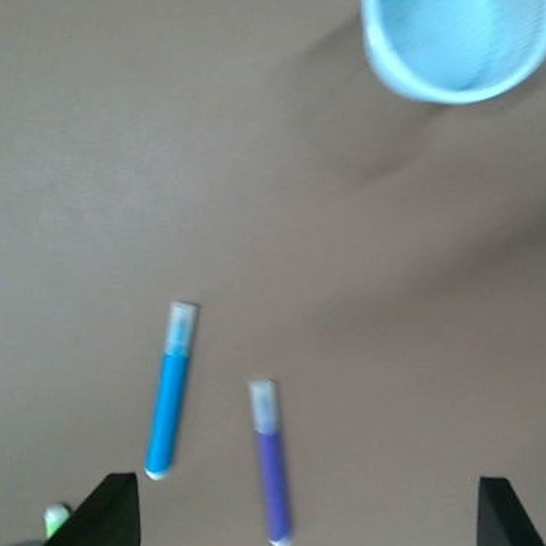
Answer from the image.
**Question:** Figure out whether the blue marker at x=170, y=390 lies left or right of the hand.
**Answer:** Left for the blue marker at x=170, y=390.

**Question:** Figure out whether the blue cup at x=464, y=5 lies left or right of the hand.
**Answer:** Right for the blue cup at x=464, y=5.

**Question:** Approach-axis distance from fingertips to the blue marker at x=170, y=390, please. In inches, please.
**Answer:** 9.3 in ahead.

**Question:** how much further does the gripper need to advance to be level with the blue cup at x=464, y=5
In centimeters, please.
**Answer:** 20.8 cm from the fingertips.

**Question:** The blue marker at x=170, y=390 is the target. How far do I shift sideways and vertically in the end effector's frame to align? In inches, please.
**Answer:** It's 4.5 in left and 1.8 in down.

